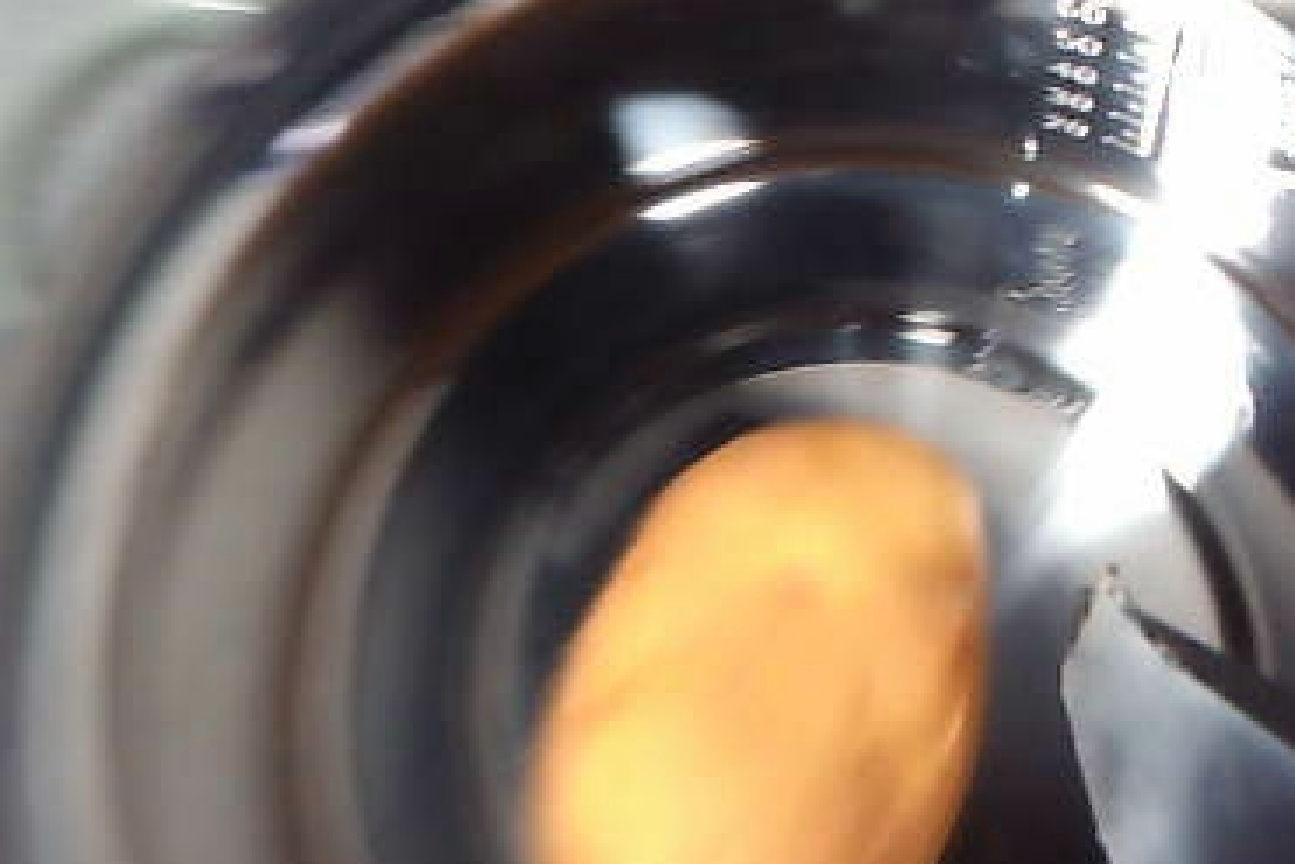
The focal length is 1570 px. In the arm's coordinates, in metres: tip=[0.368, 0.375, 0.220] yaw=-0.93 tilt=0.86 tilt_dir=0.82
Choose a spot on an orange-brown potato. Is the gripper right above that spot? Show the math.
Orange-brown potato: pixel (750, 767)
Going straight down, the gripper lands at: (660, 820)
Gap right in the picture: about 0.013 m
Gap up in the picture: about 0.006 m
Picture right, in the arm's axes = (cos(yaw), sin(yaw)) = (cos(-0.93), sin(-0.93)) = (0.598, -0.802)
Picture up, in the arm's axes = (-sin(yaw), cos(yaw)) = (0.802, 0.598)
Move = gap right * picture right + gap up * picture up = 0.013 * (0.598, -0.802) + 0.006 * (0.802, 0.598) = (0.013, -0.007) m
Goal = tip + move = (0.368, 0.375) + (0.013, -0.007) = (0.381, 0.368) m
Length of the move = sqrt(0.013^2 + (-0.007)^2) = 0.015 m
Lined up (within 0.02 m)? 0.015 < 0.02, so yes
